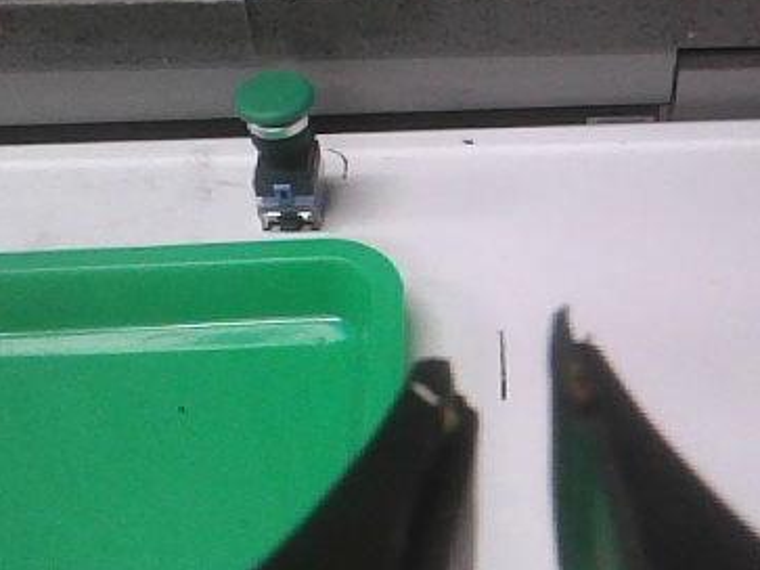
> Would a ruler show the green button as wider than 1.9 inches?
No
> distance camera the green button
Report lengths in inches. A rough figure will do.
The camera is 19 inches from the green button.
